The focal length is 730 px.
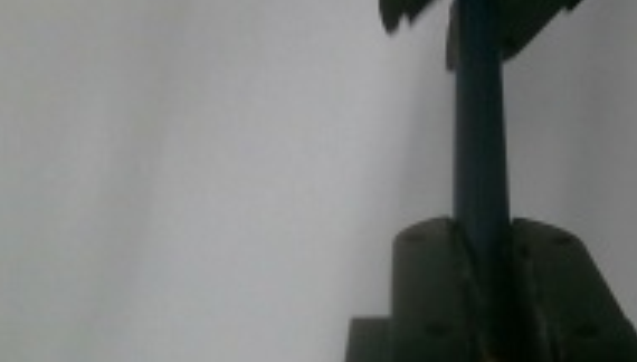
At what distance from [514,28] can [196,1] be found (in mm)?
110

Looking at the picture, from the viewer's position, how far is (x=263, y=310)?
20.3cm

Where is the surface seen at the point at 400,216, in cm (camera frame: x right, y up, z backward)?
(2.4, -1.0, -20.9)

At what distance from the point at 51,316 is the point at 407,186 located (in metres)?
0.102

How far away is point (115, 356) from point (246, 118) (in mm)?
73

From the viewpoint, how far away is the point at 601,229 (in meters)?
0.212

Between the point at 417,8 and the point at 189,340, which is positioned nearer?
the point at 417,8

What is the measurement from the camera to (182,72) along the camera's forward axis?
0.209 meters

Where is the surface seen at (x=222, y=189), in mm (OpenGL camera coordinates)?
(-26, -3, -206)

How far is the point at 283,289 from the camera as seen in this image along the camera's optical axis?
20.4 centimetres

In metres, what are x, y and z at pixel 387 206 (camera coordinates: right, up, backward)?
(0.020, -0.007, -0.209)

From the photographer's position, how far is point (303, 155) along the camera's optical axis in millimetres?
209

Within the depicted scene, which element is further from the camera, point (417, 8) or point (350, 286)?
point (350, 286)

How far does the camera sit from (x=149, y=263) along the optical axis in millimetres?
203

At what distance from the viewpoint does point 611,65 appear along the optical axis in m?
0.218

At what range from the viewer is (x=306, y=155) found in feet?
0.686

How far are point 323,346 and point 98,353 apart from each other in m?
0.059

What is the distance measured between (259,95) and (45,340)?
0.087m

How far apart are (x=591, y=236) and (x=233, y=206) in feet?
0.349

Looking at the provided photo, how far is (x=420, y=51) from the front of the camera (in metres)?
0.215

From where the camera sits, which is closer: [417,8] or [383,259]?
[417,8]
